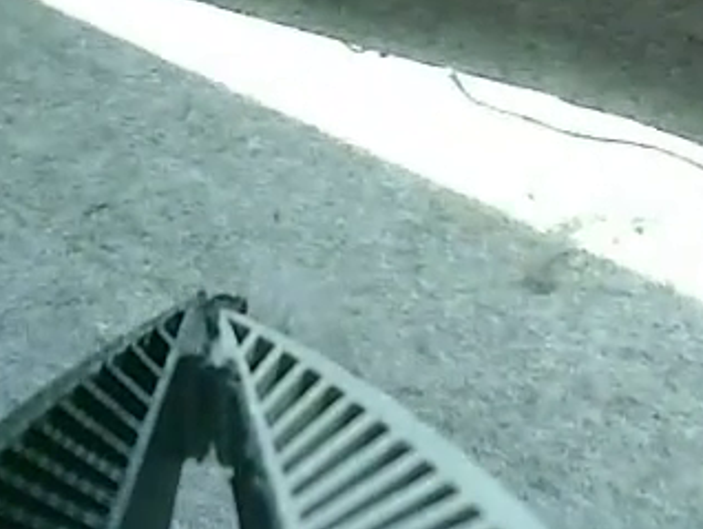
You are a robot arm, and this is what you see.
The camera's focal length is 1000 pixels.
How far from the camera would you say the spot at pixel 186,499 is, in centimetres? 29.2 cm, roughly.
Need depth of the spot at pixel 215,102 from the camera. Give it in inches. Maybe 16.2 in.
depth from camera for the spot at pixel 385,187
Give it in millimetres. The spot at pixel 385,187 sits about 386 mm away.
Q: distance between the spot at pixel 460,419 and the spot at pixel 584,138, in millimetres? Close to 151 mm.
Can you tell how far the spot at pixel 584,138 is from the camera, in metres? That's 0.415 m.
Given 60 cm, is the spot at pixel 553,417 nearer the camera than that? Yes
